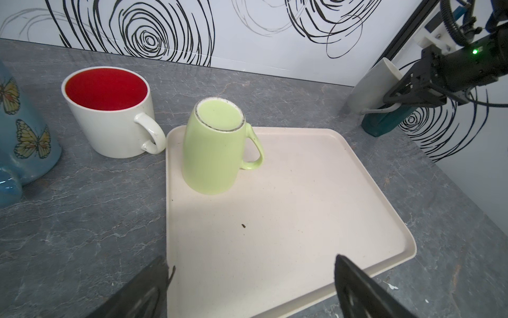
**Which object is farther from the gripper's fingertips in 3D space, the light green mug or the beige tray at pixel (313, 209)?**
the beige tray

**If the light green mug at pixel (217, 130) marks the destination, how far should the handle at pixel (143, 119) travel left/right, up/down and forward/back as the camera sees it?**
right by 9.5 cm, down by 1.7 cm and back by 2.9 cm

